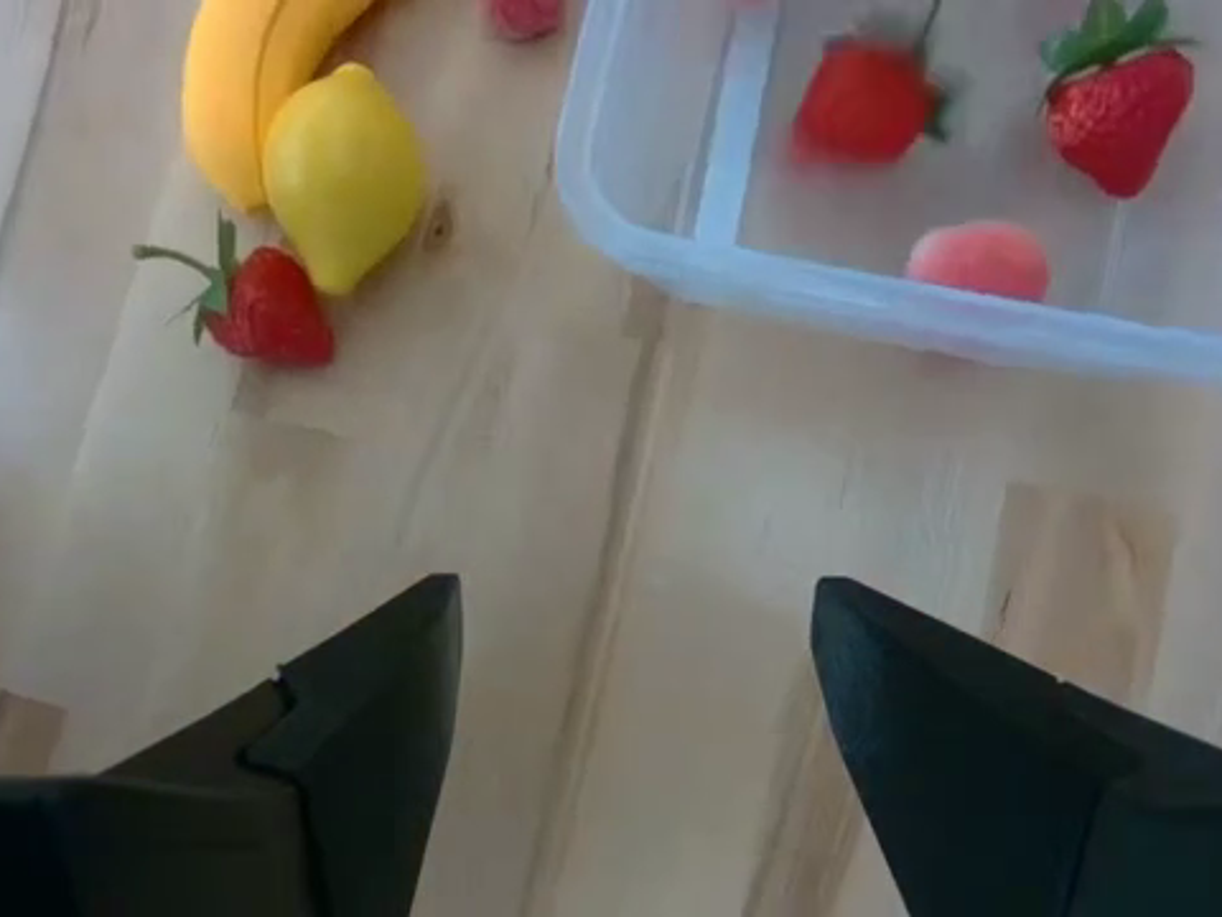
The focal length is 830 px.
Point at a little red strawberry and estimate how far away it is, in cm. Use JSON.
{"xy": [871, 103], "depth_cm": 21.5}
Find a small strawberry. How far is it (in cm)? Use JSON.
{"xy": [1126, 80], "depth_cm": 20.2}
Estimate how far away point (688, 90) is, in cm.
24.6
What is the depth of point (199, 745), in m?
0.062
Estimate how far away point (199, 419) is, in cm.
24.6
